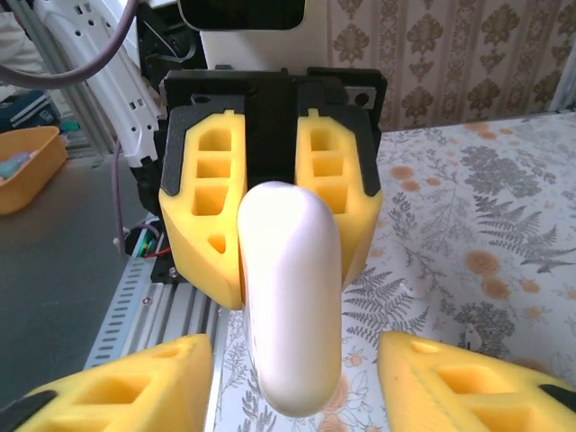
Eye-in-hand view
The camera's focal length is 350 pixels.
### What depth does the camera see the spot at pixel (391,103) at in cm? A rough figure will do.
Approx. 76cm.

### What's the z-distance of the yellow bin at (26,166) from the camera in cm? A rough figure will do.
Approx. 67cm.

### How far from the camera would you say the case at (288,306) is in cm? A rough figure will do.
Approx. 8cm.

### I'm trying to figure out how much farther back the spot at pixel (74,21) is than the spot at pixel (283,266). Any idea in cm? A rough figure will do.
Approx. 27cm.

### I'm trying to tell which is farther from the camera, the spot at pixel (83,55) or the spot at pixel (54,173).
The spot at pixel (54,173).

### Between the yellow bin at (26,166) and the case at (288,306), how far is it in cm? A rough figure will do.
Approx. 78cm.

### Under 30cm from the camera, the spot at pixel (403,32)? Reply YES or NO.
NO.

